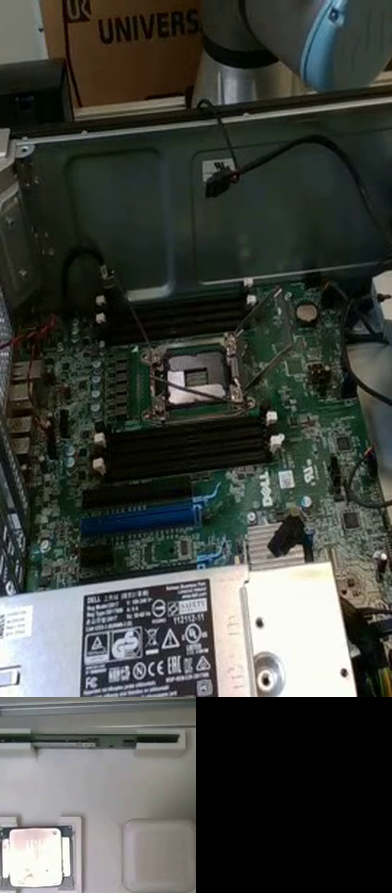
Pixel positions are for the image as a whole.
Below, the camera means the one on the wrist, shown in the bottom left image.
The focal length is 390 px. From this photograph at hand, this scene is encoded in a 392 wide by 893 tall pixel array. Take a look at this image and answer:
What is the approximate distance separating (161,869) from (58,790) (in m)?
0.164

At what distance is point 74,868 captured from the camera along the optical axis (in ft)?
0.912

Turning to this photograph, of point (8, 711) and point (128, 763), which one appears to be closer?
point (128, 763)

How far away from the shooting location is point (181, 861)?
14.5 cm

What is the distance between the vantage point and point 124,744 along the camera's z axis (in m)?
0.290

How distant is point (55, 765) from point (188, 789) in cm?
10.2

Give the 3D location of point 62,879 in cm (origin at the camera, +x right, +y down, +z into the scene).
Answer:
(-2.5, 6.2, 27.5)

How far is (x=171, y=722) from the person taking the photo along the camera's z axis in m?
0.311

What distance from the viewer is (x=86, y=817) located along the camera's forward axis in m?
0.292

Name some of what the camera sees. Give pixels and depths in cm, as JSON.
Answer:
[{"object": "processor chip", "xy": [35, 857], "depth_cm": 27.5}, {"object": "white tray", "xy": [98, 793], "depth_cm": 29.5}]

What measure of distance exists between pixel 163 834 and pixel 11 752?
0.561 feet

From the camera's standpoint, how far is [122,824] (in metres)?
0.290

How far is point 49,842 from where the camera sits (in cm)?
27.7

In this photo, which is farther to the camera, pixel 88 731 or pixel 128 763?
pixel 128 763

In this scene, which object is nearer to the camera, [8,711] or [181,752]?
[181,752]

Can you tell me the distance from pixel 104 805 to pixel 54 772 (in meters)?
0.046

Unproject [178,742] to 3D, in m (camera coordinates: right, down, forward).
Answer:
(0.057, -0.037, 0.278)

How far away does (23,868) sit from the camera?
0.275 metres
